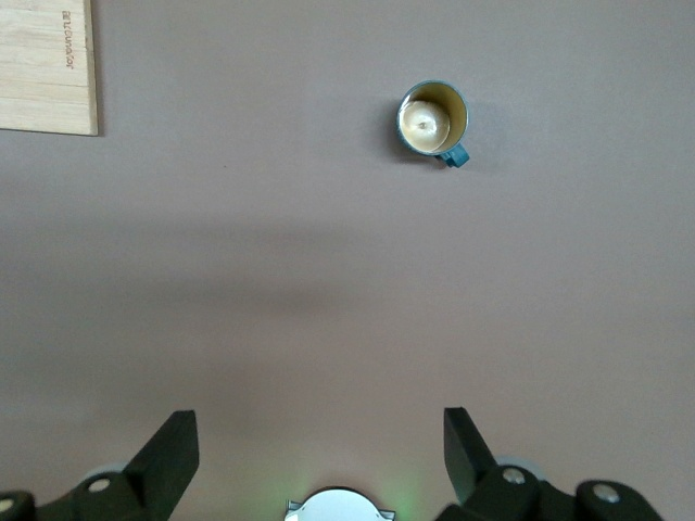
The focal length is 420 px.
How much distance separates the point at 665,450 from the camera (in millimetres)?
663

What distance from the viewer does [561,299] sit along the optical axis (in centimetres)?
61.8

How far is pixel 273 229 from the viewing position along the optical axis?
0.62m

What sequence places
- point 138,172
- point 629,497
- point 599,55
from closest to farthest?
point 629,497
point 599,55
point 138,172

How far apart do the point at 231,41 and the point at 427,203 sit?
346 mm

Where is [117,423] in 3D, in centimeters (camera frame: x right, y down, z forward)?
(-39.3, 27.4, 70.4)

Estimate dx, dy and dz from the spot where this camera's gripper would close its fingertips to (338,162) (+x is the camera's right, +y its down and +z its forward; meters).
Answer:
(-0.006, -0.200, 0.427)

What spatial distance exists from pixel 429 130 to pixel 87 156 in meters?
0.49

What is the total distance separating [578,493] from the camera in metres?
0.10

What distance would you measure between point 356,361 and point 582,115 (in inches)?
18.70

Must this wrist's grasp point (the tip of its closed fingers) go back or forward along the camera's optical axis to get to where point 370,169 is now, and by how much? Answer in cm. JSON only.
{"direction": "forward", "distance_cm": 42.7}

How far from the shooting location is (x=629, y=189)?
0.58 m

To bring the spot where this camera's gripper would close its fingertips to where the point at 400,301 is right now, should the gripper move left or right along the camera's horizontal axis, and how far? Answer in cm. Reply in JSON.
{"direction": "right", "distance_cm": 8.6}

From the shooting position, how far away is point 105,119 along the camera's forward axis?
0.59 metres

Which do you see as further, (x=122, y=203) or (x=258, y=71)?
(x=122, y=203)

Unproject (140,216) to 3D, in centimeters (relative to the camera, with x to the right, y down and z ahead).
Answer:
(-31.2, -6.8, 62.2)

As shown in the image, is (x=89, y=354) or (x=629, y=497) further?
(x=89, y=354)

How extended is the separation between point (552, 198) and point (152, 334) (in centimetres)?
63.6

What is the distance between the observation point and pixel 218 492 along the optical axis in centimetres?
72.5

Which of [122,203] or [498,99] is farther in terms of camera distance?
[122,203]

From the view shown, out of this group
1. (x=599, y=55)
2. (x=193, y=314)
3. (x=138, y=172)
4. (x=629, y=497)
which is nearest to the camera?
(x=629, y=497)

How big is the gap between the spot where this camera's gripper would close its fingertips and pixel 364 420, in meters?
0.55

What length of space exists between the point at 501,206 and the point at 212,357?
0.50 metres

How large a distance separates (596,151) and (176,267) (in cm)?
62.6

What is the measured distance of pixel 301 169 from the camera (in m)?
0.60

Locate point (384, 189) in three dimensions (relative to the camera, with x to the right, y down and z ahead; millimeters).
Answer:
(49, -103, 596)

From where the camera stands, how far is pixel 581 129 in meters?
0.56
